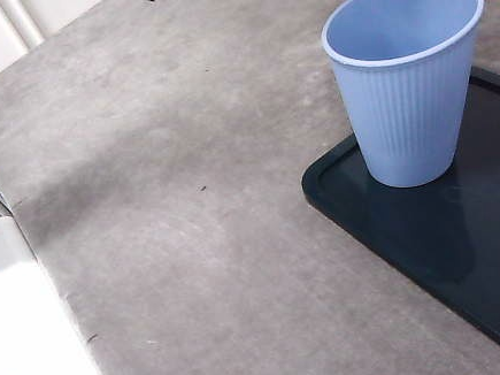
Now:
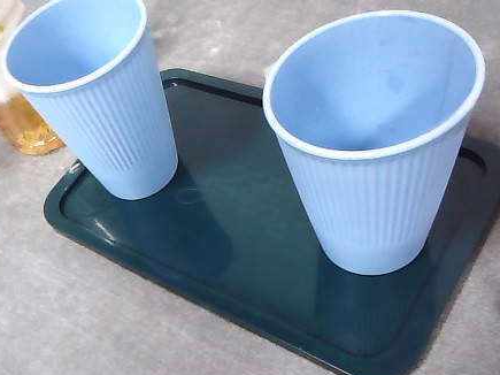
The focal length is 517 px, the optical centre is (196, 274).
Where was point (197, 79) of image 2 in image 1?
[491, 80]
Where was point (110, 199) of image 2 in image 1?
[370, 182]
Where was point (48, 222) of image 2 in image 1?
[303, 192]
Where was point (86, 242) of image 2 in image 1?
[336, 217]
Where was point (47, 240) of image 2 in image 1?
[298, 208]
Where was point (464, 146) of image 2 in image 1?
out of view
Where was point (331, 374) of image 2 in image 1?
out of view
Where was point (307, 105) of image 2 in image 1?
out of view
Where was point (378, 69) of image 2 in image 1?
out of view
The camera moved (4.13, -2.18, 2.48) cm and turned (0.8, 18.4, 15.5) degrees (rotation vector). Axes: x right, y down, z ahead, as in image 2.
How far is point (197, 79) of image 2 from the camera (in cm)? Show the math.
In image 1: (491, 80)
Lens distortion: small
With the camera's turn undone = (491, 80) rotated by (-0.8, -18.4, -15.5) degrees = (248, 64)
Disparity in x = 248 - 197 = 51 px
Pixels from centre = 248 - 196 = 52 px
Depth = (focal length * move right - pixels from centre * move ahead) / disparity = (517 * 4.13 - 52 * 2.48) / 51 = (2135.21 - 128.96) / 51 = 2006.25 / 51 = 39.3 cm
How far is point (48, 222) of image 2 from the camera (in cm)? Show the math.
In image 1: (303, 192)
Lens distortion: small
With the camera's turn undone = (303, 192) rotated by (-0.8, -18.4, -15.5) degrees = (113, 197)
Disparity in x = 113 - 48 = 65 px
Pixels from centre = 113 - 196 = -83 px
Depth = (focal length * move right - pixels from centre * move ahead) / disparity = (517 * 4.13 - (-83) * 2.48) / 65 = (2135.21 - (-205.84)) / 65 = 2341.05 / 65 = 36.0 cm
